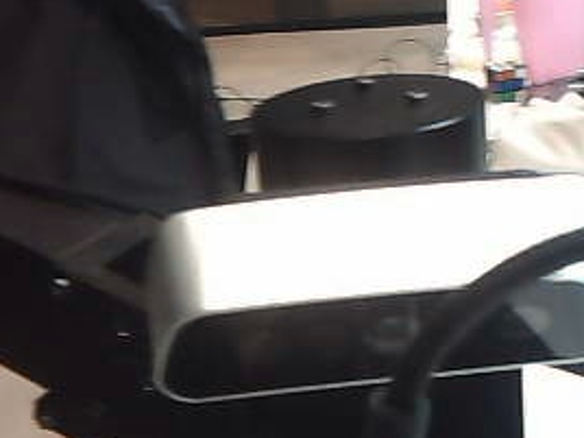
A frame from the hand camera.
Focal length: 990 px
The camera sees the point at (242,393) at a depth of 6.6 in.
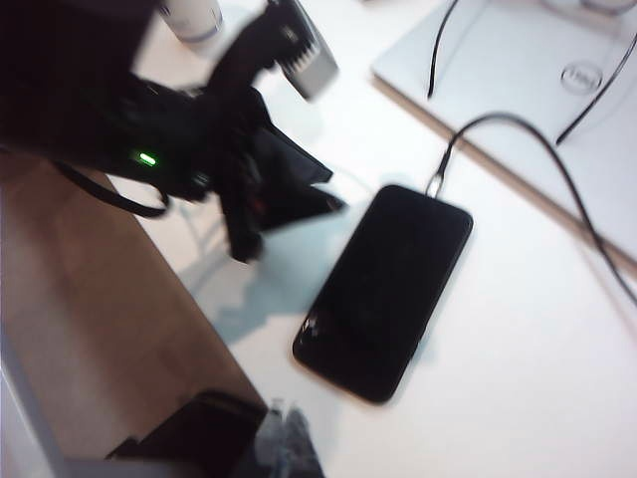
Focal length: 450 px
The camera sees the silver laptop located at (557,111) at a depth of 14.5 in.
